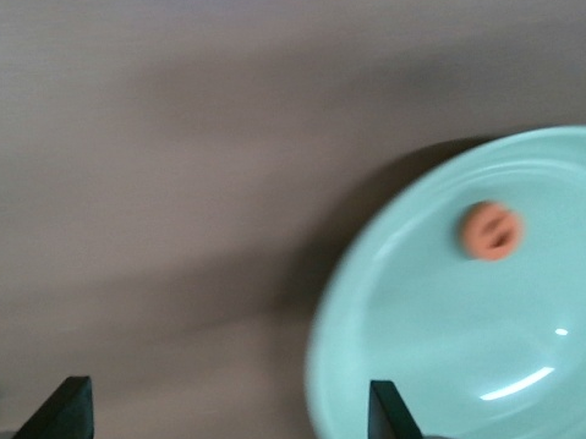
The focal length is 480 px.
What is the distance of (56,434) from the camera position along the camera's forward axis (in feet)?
0.39

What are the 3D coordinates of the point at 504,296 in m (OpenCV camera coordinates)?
(0.102, 0.037, 0.233)

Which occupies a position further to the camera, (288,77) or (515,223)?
(515,223)

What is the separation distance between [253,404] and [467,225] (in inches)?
5.21

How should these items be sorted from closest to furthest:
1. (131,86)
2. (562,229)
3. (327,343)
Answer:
(131,86) → (327,343) → (562,229)

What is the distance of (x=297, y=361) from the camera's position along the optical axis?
22.9cm

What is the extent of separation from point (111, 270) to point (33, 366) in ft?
0.20

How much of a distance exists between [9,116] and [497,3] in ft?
0.65

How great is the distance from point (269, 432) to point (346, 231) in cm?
11.2

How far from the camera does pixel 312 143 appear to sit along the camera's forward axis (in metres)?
0.20

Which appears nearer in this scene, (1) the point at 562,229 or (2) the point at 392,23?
(2) the point at 392,23

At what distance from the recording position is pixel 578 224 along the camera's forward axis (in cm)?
22.6

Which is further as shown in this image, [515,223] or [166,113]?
[515,223]

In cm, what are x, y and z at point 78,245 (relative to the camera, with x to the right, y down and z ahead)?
(-9.0, 1.1, 19.4)

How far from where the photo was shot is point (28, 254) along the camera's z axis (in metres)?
0.19

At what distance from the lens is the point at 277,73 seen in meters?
0.19

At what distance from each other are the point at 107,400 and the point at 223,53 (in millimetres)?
166

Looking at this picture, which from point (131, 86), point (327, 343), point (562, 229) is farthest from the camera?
point (562, 229)

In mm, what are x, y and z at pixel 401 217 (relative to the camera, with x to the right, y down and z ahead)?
(44, -1, 196)

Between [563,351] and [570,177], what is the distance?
96 mm

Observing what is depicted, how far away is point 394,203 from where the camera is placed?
0.18 m

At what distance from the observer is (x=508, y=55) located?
202 mm

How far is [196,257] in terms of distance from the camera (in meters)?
0.20
